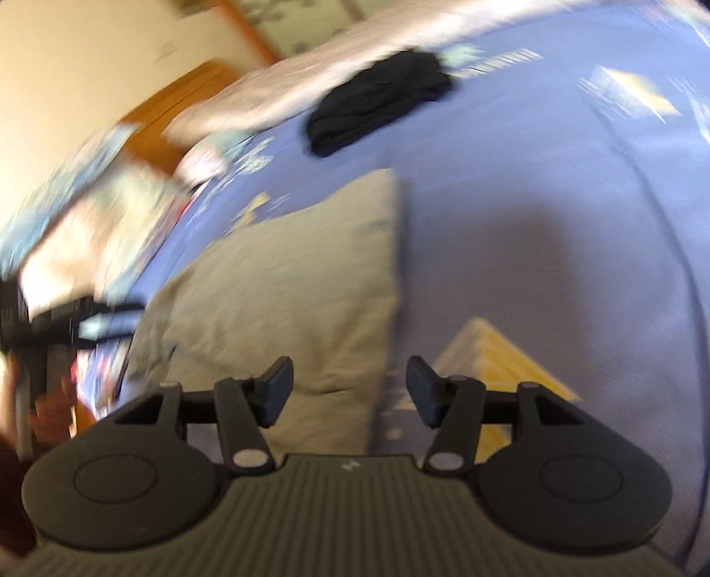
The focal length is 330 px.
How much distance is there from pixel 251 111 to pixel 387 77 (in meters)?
0.731

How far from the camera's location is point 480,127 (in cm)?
33.5

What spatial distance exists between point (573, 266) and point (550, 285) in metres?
0.021

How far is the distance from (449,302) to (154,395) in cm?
18.5

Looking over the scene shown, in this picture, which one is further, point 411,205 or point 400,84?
point 400,84

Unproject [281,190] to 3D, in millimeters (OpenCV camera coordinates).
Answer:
(-135, -168, 543)

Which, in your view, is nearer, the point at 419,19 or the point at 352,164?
the point at 352,164

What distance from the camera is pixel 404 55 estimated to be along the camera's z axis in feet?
1.486

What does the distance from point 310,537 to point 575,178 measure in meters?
0.283

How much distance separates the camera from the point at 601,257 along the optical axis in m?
0.169

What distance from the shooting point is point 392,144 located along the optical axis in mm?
422

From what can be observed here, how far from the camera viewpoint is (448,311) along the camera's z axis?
0.214 metres

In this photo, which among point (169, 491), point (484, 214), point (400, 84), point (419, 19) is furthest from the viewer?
point (419, 19)

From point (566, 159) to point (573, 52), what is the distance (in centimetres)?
29.9

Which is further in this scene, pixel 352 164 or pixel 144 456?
pixel 352 164

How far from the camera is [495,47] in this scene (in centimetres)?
46.8

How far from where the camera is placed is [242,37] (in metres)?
1.852

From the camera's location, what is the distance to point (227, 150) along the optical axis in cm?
100.4

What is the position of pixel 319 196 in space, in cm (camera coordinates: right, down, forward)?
(-5.7, -12.8, 44.7)

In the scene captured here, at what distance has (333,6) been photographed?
1609 mm

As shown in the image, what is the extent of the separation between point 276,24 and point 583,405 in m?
2.619

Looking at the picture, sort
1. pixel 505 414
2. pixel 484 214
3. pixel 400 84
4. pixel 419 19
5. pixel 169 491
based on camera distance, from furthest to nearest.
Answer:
pixel 419 19 > pixel 400 84 > pixel 484 214 > pixel 505 414 > pixel 169 491

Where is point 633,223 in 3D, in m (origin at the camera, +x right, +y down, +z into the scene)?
(0.184, -0.044, 0.165)
